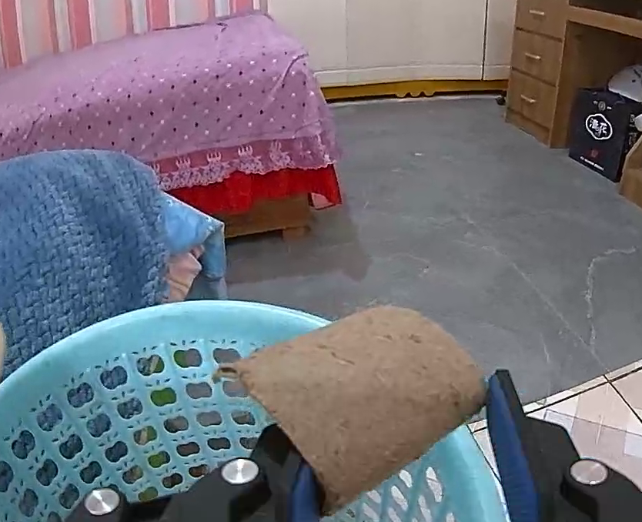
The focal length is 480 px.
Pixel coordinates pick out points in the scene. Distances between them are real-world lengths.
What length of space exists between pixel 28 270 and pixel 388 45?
2.36m

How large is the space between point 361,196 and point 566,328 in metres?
0.78

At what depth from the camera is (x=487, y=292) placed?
1.02m

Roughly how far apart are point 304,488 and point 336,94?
8.171ft

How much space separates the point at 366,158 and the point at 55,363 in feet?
5.27

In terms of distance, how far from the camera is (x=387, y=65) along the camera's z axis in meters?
2.37

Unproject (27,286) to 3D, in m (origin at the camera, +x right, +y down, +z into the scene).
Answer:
(-0.217, 0.018, 0.299)

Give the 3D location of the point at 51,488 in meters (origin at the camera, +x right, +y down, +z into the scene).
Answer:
(-0.161, 0.126, 0.217)

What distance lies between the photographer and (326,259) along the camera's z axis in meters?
1.19

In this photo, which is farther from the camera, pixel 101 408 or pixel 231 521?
pixel 101 408

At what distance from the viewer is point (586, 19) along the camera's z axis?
1.37 meters

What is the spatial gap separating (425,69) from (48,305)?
2.47 meters

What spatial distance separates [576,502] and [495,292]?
1021 millimetres

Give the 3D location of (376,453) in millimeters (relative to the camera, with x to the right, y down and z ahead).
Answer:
(11, 42, 96)

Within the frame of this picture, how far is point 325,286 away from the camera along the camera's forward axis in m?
1.10

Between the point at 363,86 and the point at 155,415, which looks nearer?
the point at 155,415

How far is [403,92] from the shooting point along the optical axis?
244.3 centimetres

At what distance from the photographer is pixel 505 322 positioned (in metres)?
0.93

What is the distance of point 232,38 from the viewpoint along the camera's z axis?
1296 mm

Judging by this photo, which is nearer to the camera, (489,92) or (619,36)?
(619,36)

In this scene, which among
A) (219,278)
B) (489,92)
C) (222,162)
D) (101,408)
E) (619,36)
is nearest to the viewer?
(101,408)

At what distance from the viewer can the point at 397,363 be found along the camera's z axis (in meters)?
0.10

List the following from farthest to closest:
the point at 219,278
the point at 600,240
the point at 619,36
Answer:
the point at 619,36, the point at 600,240, the point at 219,278
